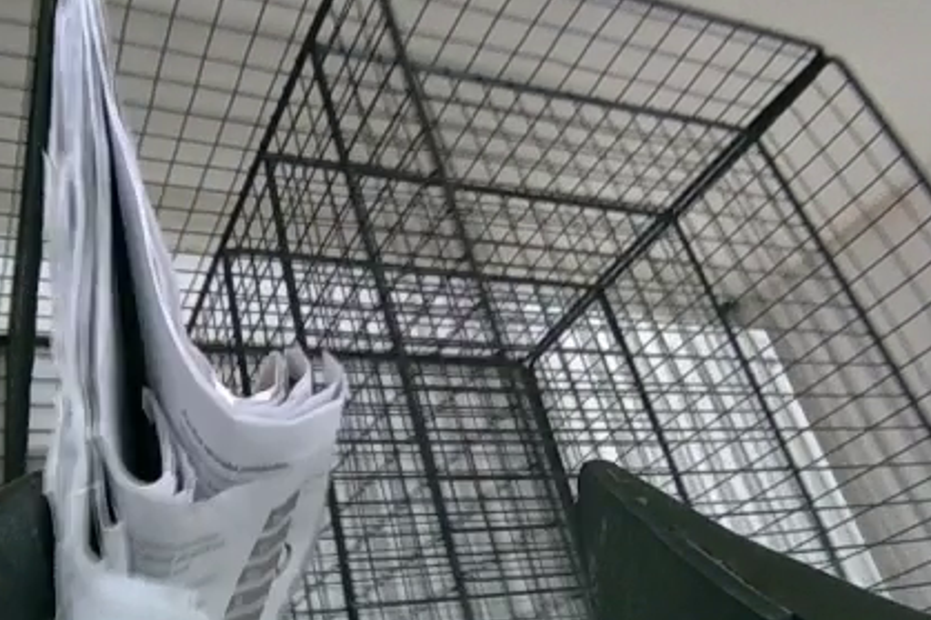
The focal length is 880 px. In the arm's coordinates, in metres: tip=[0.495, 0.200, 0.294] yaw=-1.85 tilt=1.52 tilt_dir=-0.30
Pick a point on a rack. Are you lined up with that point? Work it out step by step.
Rack: at (527, 321)
Spot straight below the gripper: (279, 548)
Gap right in the picture ≈ 0.209 m
Gap up in the picture ≈ 0.280 m
Picture right, in the arm's axes = (cos(yaw), sin(yaw)) = (cos(-1.85), sin(-1.85)) = (-0.276, -0.961)
Picture up, in the arm's axes = (-sin(yaw), cos(yaw)) = (0.961, -0.276)
Move = gap right · picture right + gap up · picture up = 0.209 · (-0.276, -0.961) + 0.280 · (0.961, -0.276) = (0.211, -0.278) m
New position = tip + move = (0.495, 0.200) + (0.211, -0.278) = (0.706, -0.078) m
Length of the move = √(0.211² + (-0.278)²) = 0.349 m
Lined up (within 0.02 m)? 0.349 ≥ 0.02, so no
